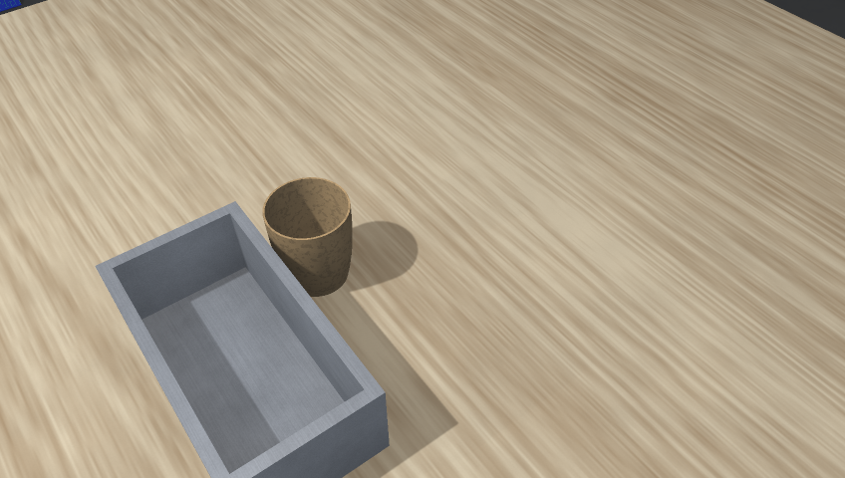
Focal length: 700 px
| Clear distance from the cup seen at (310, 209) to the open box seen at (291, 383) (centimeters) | 0.5 |
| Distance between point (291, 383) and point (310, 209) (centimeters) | 11.0 |
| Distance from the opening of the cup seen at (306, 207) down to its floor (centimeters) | 5.2 |
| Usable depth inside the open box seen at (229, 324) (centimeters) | 4.8 |
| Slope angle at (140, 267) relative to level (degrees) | 90 |
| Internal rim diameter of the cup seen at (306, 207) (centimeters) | 4.7 |
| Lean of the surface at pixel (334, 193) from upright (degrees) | 1 |
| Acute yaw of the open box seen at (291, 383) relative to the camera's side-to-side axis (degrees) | 54 |
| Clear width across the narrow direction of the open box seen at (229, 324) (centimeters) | 6.8 |
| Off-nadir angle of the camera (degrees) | 42 |
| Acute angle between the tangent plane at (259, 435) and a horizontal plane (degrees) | 0 |
